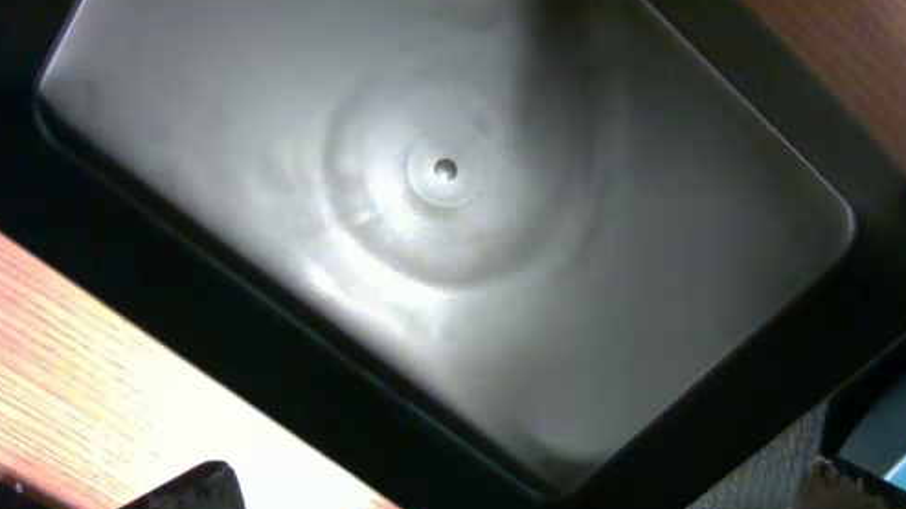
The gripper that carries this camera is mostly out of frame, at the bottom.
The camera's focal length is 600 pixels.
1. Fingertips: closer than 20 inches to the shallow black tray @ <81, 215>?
Yes.
